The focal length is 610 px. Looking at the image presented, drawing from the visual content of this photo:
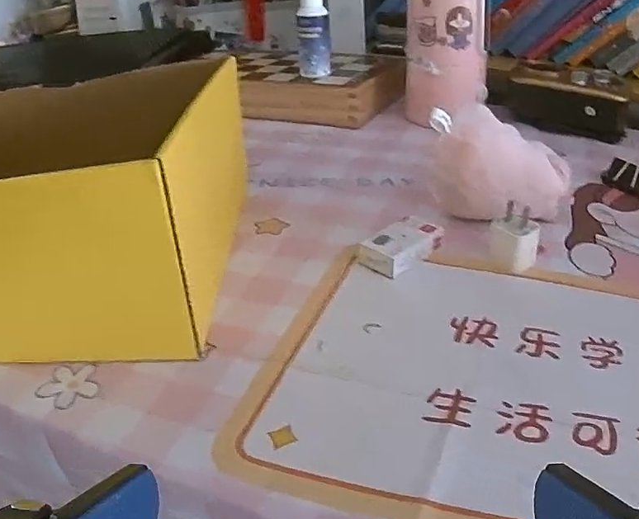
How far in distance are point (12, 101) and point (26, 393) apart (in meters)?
0.27

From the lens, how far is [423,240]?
40.0cm

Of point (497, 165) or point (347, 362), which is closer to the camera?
point (347, 362)

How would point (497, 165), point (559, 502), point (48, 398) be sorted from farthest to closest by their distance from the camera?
point (497, 165) → point (48, 398) → point (559, 502)

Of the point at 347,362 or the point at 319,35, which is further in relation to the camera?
the point at 319,35

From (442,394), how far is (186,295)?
5.43 inches

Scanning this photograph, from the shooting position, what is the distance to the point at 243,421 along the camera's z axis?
0.952 ft

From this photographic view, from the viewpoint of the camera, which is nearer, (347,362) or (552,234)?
(347,362)

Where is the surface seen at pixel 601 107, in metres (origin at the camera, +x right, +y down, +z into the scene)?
(0.288, -0.163, 0.579)

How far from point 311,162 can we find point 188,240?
263mm

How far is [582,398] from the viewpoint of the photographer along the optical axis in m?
0.29

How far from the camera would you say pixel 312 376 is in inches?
12.36

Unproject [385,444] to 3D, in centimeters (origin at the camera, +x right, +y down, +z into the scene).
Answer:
(3.0, 8.4, 27.2)

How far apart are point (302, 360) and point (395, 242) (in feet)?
0.37

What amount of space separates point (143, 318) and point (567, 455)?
222mm

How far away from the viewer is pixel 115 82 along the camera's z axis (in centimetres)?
45.3

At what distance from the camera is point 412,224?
41.7cm

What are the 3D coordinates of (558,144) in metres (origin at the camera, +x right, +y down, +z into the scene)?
(0.239, -0.120, 0.584)

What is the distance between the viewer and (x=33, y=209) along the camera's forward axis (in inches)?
10.96

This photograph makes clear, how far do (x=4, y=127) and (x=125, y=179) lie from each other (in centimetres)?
27.9

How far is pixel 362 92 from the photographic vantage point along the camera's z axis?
24.44 inches

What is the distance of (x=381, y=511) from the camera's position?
23.9cm

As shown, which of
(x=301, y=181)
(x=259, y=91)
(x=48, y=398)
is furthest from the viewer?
(x=259, y=91)
